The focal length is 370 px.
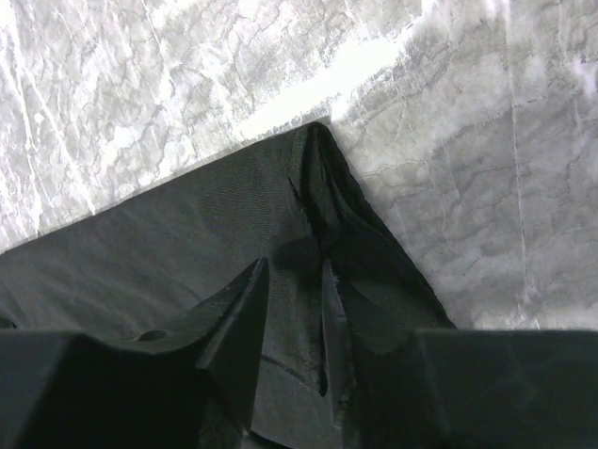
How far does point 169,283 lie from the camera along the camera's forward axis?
0.21 m

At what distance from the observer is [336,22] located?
11.0 cm

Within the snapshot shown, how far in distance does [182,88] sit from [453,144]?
10.6 centimetres

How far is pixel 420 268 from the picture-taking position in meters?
0.13

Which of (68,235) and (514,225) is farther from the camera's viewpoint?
(68,235)

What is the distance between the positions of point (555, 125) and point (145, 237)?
18.8cm

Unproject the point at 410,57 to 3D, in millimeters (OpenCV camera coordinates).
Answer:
(32, -48, 105)

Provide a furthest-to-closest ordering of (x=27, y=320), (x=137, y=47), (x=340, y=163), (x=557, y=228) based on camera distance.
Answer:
(x=27, y=320) > (x=137, y=47) > (x=340, y=163) > (x=557, y=228)

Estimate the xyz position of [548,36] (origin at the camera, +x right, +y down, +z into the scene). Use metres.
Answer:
(0.061, -0.046, 0.088)

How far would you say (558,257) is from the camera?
0.359 feet

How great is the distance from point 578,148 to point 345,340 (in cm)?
8.0

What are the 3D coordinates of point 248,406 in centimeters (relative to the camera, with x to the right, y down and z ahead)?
(-1.6, 5.6, 11.5)

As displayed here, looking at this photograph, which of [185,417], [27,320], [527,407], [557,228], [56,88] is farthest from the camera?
[27,320]

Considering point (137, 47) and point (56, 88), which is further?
point (56, 88)

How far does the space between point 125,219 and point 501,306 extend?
18.7 centimetres

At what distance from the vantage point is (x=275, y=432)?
20.6 cm

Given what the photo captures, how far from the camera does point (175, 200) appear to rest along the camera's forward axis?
0.588ft

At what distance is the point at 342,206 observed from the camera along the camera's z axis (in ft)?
0.43

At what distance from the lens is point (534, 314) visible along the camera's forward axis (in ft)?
0.40

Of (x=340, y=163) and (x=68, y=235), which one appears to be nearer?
(x=340, y=163)

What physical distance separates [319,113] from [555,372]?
0.11 m

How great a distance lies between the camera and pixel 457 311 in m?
0.14

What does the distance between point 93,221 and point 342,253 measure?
6.47 inches
